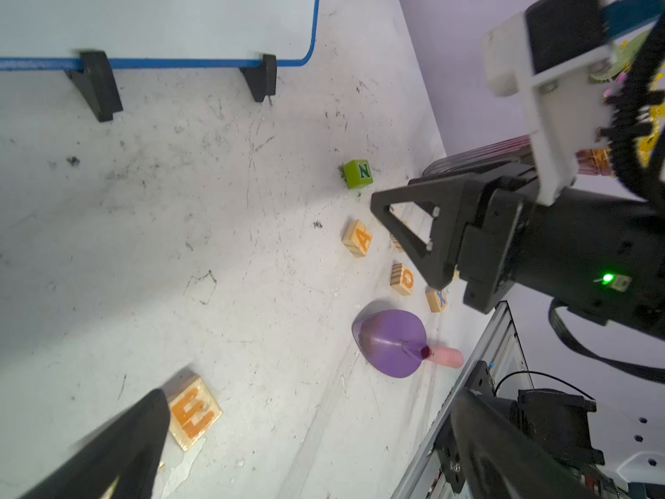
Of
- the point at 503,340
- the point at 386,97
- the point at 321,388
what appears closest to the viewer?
the point at 321,388

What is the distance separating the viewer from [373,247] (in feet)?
1.21

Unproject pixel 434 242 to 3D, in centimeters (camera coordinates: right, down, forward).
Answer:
(6.3, -0.4, 18.0)

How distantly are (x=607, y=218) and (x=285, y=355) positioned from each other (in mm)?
227

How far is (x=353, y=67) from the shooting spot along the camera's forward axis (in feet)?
1.37

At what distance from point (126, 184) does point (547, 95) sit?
255mm

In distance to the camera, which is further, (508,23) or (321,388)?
(321,388)

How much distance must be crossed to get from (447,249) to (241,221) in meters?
0.16

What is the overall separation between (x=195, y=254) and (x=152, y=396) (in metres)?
0.14

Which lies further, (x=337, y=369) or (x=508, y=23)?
(x=337, y=369)

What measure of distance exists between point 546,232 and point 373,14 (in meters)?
0.51

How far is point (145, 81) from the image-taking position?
20.6 cm

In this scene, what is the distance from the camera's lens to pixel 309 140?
323 millimetres

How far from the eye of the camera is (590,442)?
33.7cm

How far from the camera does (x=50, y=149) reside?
0.522 ft

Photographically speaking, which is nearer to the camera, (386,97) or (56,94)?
(56,94)

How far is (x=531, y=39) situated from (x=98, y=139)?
257mm

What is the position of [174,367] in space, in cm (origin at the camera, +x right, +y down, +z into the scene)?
(-10.7, 7.4, 18.5)

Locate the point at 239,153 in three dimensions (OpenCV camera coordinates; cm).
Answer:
(-8.6, -8.3, 25.3)

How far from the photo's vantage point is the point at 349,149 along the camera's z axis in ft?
1.23

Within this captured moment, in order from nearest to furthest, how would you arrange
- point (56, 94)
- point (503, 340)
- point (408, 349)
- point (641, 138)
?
point (641, 138)
point (56, 94)
point (408, 349)
point (503, 340)

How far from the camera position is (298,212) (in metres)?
0.29

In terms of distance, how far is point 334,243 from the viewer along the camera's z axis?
31.9 cm
